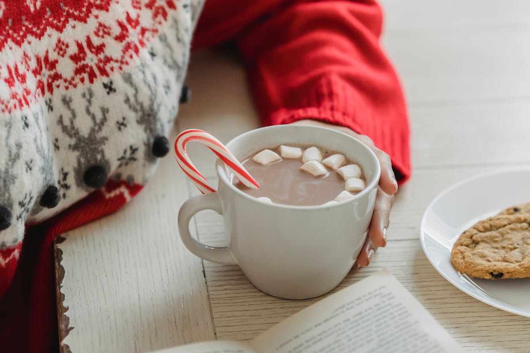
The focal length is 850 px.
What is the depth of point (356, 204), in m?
0.479
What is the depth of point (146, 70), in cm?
57.6
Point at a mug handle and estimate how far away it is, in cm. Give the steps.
Position in the image: (194, 243)
Edges: (191, 197), (214, 262)
Span in the image = √((214 − 191)² + (262 − 197)²) = 69 px
Real span ≈ 4.2 cm
Depth = focal length × real span / span in the image = 850 × 4.2 / 69 = 51.7 cm
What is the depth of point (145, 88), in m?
0.573
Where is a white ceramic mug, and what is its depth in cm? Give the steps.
Position in the image: (286, 228)
Edges: (190, 250), (376, 191)
Span in the image = √((376 − 190)² + (250 − 191)²) = 195 px
Real span ≈ 11.5 cm
Depth = focal length × real span / span in the image = 850 × 11.5 / 195 = 50.1 cm
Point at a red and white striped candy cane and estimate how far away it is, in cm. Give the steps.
Position in the image: (217, 151)
Edges: (175, 140), (257, 187)
Span in the image = √((257 − 175)² + (187 − 140)²) = 95 px
Real span ≈ 5.7 cm
Depth = focal length × real span / span in the image = 850 × 5.7 / 95 = 51.0 cm
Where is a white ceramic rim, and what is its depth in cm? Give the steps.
Position in the image: (303, 207)
Edges: (217, 171), (379, 174)
Span in the image = √((379 − 217)² + (174 − 171)²) = 162 px
Real span ≈ 9.4 cm
Depth = focal length × real span / span in the image = 850 × 9.4 / 162 = 49.3 cm
